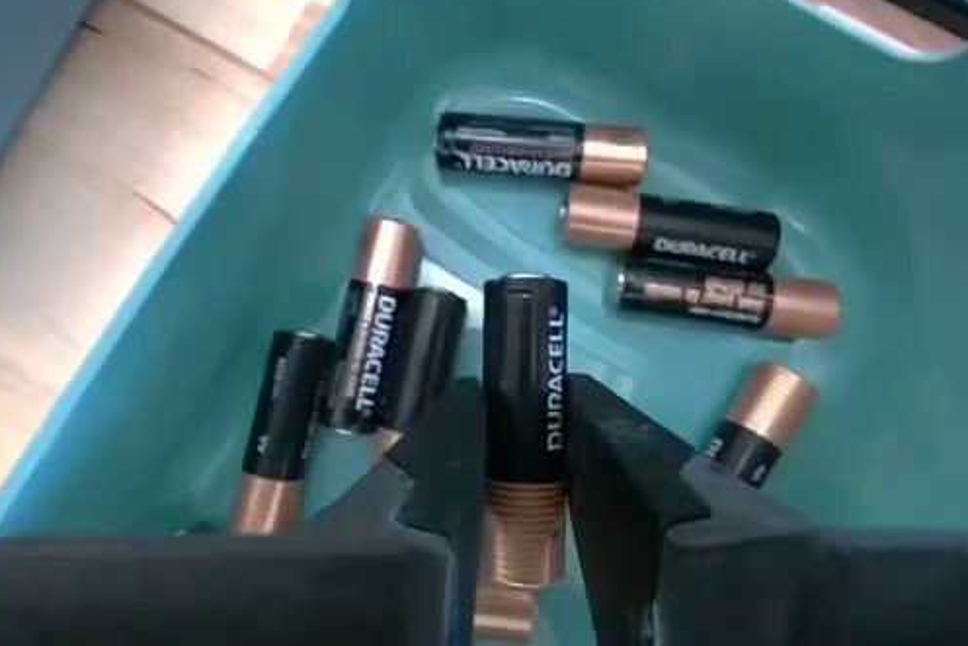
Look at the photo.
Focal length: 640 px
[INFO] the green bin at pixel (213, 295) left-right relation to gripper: Left.
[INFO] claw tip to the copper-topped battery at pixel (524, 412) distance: 1.4 centimetres.
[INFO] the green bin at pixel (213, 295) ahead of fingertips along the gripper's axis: 2.2 centimetres.
